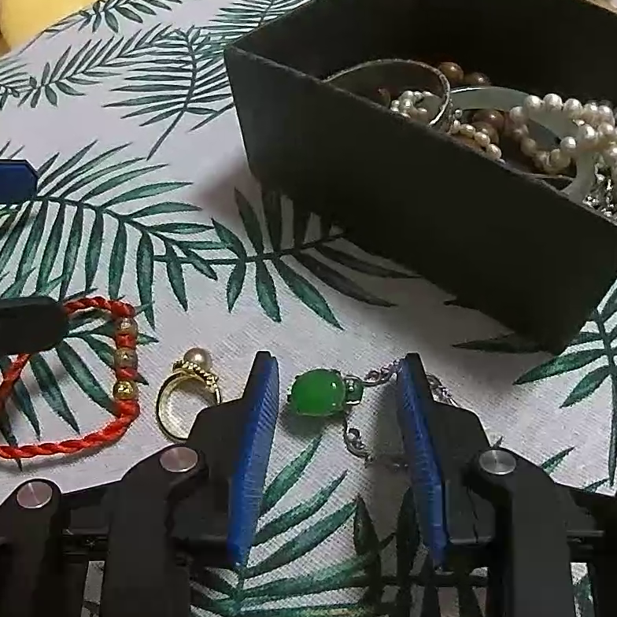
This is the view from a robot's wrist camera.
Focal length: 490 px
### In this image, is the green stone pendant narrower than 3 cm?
Yes.

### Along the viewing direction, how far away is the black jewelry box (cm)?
Roughly 11 cm.

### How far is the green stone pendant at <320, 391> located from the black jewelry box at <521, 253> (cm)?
Roughly 6 cm.

